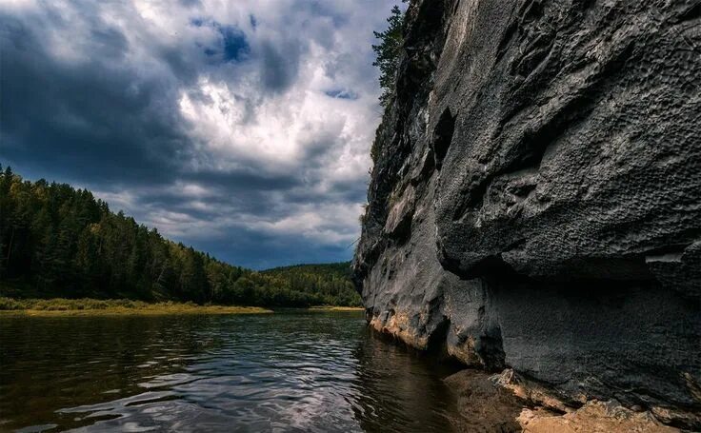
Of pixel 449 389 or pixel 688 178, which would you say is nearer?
pixel 688 178

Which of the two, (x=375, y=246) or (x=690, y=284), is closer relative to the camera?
(x=690, y=284)

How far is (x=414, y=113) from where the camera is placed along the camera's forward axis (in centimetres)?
3059

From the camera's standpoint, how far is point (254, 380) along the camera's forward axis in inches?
651

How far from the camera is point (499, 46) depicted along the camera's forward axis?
11.0 metres

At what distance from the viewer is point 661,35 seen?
21.4 ft

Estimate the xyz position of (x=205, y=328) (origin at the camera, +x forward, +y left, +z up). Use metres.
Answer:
(46.03, 17.35, -13.42)

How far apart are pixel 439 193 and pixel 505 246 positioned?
454cm

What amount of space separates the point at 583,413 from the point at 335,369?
12785 mm

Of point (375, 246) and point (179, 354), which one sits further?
point (375, 246)

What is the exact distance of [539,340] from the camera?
37.8ft

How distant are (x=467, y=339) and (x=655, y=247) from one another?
12.0 metres

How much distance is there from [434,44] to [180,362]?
2482 centimetres

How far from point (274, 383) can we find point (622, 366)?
12.3 meters

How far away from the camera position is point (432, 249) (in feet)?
78.7

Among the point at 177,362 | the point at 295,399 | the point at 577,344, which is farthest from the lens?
the point at 177,362

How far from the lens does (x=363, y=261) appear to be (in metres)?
54.3

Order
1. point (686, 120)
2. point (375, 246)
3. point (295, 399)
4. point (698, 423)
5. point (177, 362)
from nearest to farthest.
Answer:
point (686, 120)
point (698, 423)
point (295, 399)
point (177, 362)
point (375, 246)

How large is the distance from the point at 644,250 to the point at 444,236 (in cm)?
780

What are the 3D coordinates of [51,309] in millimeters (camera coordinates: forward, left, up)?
(70188, 54378, -16999)

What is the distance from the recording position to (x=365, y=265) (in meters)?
54.5

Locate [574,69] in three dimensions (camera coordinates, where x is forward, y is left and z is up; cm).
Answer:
(845, -492, 322)

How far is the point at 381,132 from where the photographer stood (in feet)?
156
